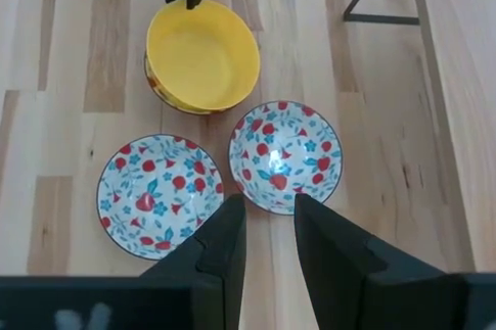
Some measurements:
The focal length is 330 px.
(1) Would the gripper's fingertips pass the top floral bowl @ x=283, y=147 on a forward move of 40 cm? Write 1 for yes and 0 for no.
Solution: 1
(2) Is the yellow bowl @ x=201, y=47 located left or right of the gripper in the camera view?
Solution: left
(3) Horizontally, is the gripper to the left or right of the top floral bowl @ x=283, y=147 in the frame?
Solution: left
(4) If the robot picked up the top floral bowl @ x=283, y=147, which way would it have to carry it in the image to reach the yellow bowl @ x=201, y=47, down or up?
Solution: up
